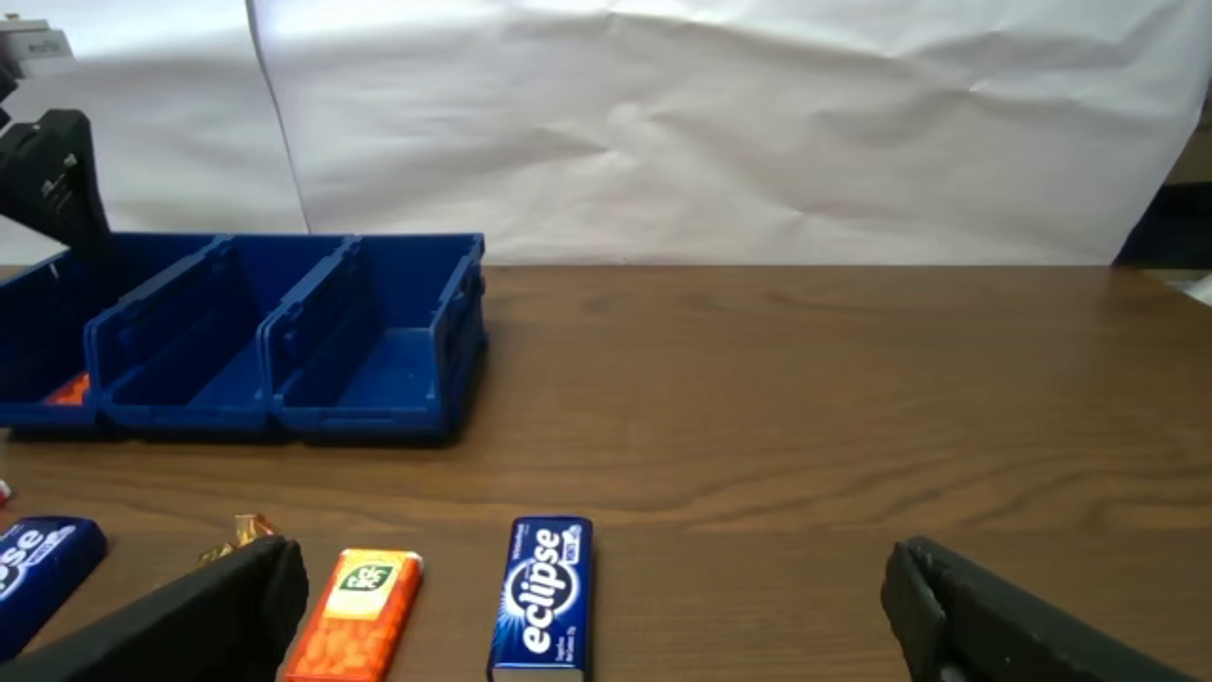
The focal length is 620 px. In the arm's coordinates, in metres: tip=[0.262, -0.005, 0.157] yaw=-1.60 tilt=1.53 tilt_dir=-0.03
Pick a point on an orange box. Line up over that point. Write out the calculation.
Orange box: pixel (356, 610)
Spot straight below the gripper: below the image
Offset right in the image ≈ -0.109 m
Offset up in the image ≈ 0.097 m
Image right, in the arm's axes = (cos(yaw), sin(yaw)) = (cos(-1.60), sin(-1.60)) = (-0.029, -1.000)
Image up, in the arm's axes = (-sin(yaw), cos(yaw)) = (1.000, -0.029)
Move = offset right × image right + offset up × image up = -0.109 × (-0.029, -1.000) + 0.097 × (1.000, -0.029) = (0.100, 0.106) m
Target = tip + move = (0.262, -0.005) + (0.100, 0.106) = (0.362, 0.101) m
Length of the move = √(0.100² + 0.106²) = 0.146 m
Already lined up (within 0.02 m)? 0.146 ≥ 0.02, so no
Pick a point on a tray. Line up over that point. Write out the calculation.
Tray: pixel (379, 360)
Spot straight below the gripper: below the image
Offset right in the image ≈ -0.173 m
Offset up in the image ≈ 0.316 m
Image right, in the arm's axes = (cos(yaw), sin(yaw)) = (cos(-1.60), sin(-1.60)) = (-0.029, -1.000)
Image up, in the arm's axes = (-sin(yaw), cos(yaw)) = (1.000, -0.029)
Move = offset right × image right + offset up × image up = -0.173 × (-0.029, -1.000) + 0.316 × (1.000, -0.029) = (0.321, 0.164) m
Target = tip + move = (0.262, -0.005) + (0.321, 0.164) = (0.583, 0.159) m
Length of the move = √(0.321² + 0.164²) = 0.360 m
Already lined up (within 0.02 m)? 0.360 ≥ 0.02, so no
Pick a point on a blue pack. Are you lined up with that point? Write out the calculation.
Blue pack: pixel (540, 597)
Spot straight below the gripper: below the image
Offset right in the image ≈ -0.030 m
Offset up in the image ≈ 0.098 m
Image right, in the arm's axes = (cos(yaw), sin(yaw)) = (cos(-1.60), sin(-1.60)) = (-0.029, -1.000)
Image up, in the arm's axes = (-sin(yaw), cos(yaw)) = (1.000, -0.029)
Move = offset right × image right + offset up × image up = -0.030 × (-0.029, -1.000) + 0.098 × (1.000, -0.029) = (0.099, 0.027) m
Target = tip + move = (0.262, -0.005) + (0.099, 0.027) = (0.361, 0.022) m
Length of the move = √(0.099² + 0.027²) = 0.103 m
Lined up (within 0.02 m)? 0.103 ≥ 0.02, so no
